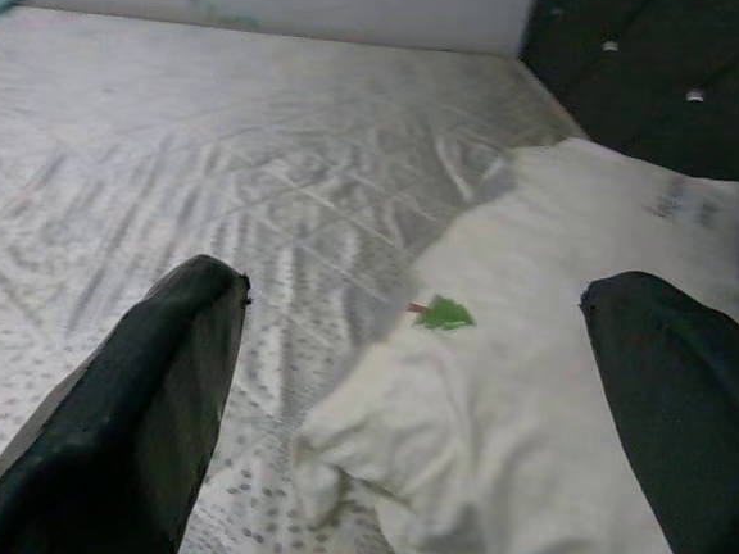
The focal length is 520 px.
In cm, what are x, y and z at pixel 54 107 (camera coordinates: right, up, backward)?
(-50.9, 27.4, -83.7)

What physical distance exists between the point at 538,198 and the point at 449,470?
28.8 cm

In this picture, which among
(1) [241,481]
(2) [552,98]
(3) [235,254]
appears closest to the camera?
(1) [241,481]

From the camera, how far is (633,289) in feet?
0.292

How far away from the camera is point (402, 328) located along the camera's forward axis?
1.327 ft

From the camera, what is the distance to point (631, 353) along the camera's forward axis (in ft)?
0.286

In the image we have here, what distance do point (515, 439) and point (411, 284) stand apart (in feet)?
0.574

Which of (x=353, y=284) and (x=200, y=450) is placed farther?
(x=353, y=284)

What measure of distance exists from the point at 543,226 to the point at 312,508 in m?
0.304

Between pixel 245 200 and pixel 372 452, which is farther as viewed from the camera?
pixel 245 200

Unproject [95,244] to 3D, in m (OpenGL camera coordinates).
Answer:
(-0.318, 0.038, -0.607)

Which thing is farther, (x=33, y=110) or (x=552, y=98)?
(x=552, y=98)

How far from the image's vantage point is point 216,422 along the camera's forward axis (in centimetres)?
9.2

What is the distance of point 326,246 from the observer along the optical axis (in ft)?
2.137

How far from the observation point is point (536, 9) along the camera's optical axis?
3.884 ft

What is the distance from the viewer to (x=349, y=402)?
0.383 meters

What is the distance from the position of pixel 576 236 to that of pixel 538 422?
186 mm

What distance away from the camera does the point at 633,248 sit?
1.430 ft

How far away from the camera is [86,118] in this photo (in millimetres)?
824

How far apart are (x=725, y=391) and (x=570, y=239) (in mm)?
403

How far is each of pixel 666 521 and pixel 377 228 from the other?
622 mm

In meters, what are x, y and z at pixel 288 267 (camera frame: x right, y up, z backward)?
(-0.096, 0.011, -0.614)

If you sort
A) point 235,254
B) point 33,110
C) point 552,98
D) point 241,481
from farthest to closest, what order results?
point 552,98
point 33,110
point 235,254
point 241,481
